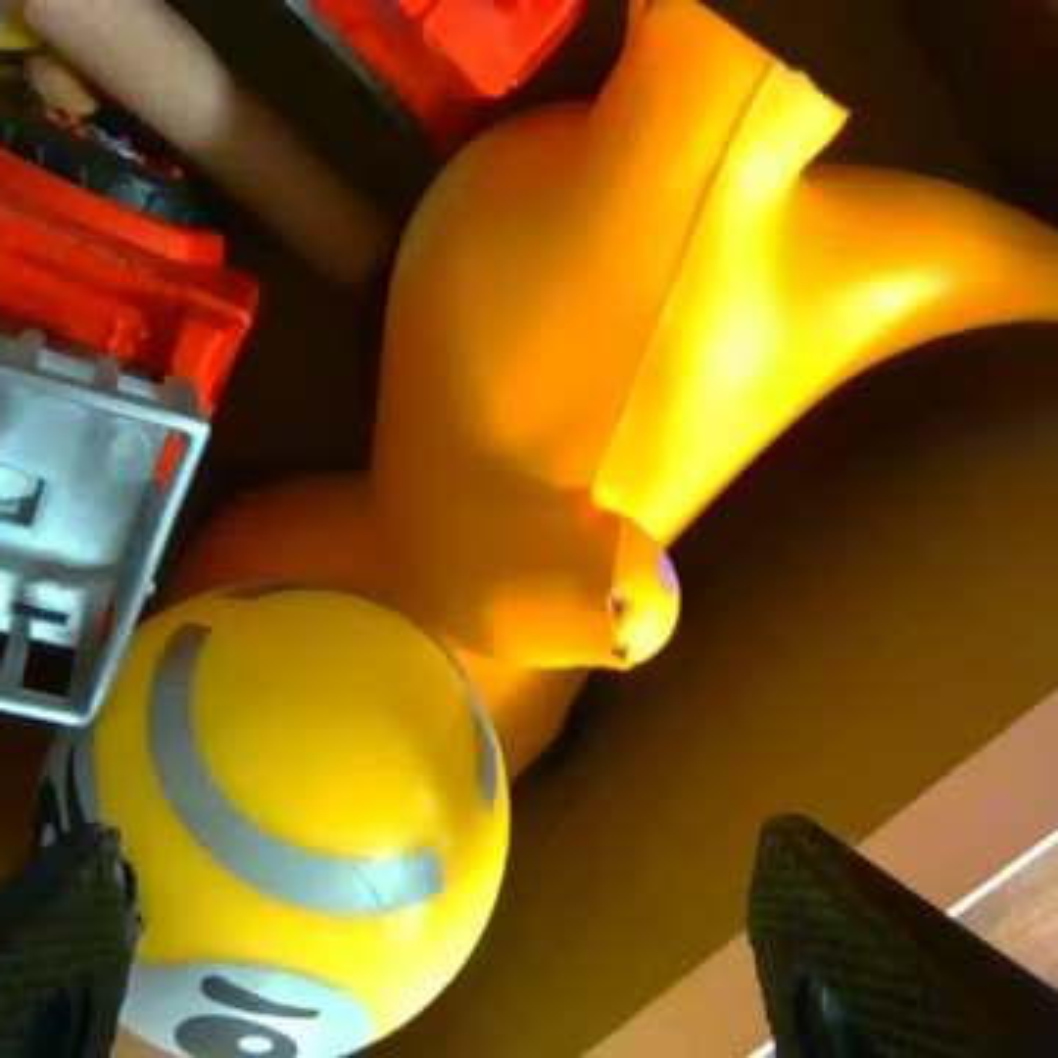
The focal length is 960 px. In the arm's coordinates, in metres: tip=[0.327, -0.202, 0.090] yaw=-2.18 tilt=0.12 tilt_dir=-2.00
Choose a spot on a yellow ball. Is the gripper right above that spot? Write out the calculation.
Yellow ball: pixel (286, 762)
Going straight down, the gripper lands at: (422, 743)
Offset right in the image ≈ -0.015 m
Offset up in the image ≈ 0.001 m
Image right, in the arm's axes = (cos(yaw), sin(yaw)) = (cos(-2.18), sin(-2.18)) = (-0.572, -0.820)
Image up, in the arm's axes = (-sin(yaw), cos(yaw)) = (0.820, -0.572)
Move = offset right × image right + offset up × image up = -0.015 × (-0.572, -0.820) + 0.001 × (0.820, -0.572) = (0.009, 0.012) m
Goal = tip + move = (0.327, -0.202) + (0.009, 0.012) = (0.336, -0.190) m
Length of the move = √(0.009² + 0.012²) = 0.015 m
Lined up (within 0.02 m)? 0.015 < 0.02, so yes
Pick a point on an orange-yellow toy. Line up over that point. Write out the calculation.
Orange-yellow toy: pixel (659, 277)
Going straight down, the gripper lands at: (422, 743)
Offset right in the image ≈ 0.031 m
Offset up in the image ≈ 0.051 m
Image right, in the arm's axes = (cos(yaw), sin(yaw)) = (cos(-2.18), sin(-2.18)) = (-0.572, -0.820)
Image up, in the arm's axes = (-sin(yaw), cos(yaw)) = (0.820, -0.572)
Move = offset right × image right + offset up × image up = 0.031 × (-0.572, -0.820) + 0.051 × (0.820, -0.572) = (0.024, -0.055) m
Goal = tip + move = (0.327, -0.202) + (0.024, -0.055) = (0.351, -0.257) m
Length of the move = √(0.024² + (-0.055)²) = 0.060 m
Lined up before moving (within 0.02 m)? 0.060 ≥ 0.02, so no
